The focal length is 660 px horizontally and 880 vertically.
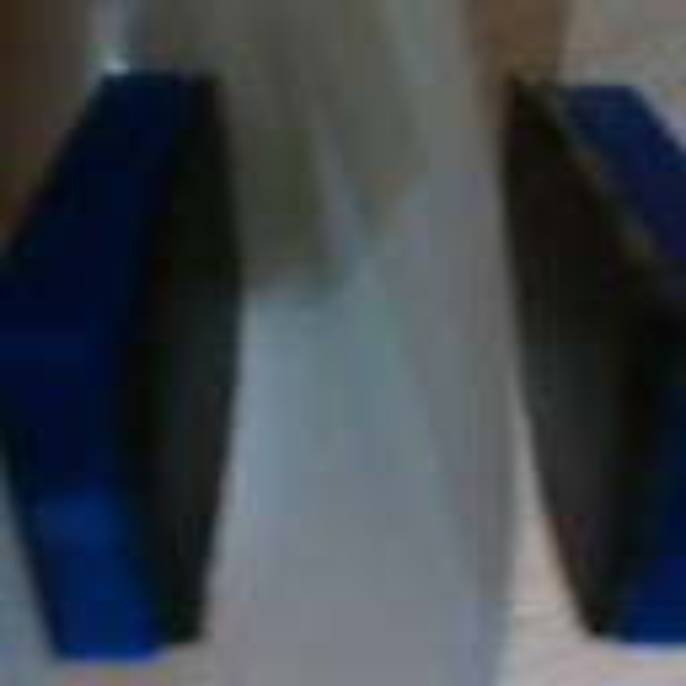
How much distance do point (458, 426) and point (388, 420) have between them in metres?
0.01

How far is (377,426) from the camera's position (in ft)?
0.34

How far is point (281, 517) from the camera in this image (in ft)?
0.36

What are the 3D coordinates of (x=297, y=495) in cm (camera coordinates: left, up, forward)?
(0.8, -1.9, 10.8)

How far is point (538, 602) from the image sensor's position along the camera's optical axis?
11.5 centimetres

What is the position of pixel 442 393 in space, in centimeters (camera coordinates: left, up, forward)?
(-1.5, -0.6, 10.1)

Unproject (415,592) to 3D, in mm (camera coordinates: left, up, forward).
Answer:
(-12, -33, 115)

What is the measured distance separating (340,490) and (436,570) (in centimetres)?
2.1

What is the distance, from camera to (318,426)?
10.4 centimetres

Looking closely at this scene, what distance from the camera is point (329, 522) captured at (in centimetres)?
11.0

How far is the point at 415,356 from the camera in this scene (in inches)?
3.94

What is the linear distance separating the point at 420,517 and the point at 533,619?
0.03 m

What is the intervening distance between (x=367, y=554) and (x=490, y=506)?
2.1cm

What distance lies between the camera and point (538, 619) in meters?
0.12

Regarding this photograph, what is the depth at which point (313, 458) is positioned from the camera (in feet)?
0.35

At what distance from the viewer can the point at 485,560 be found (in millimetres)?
112
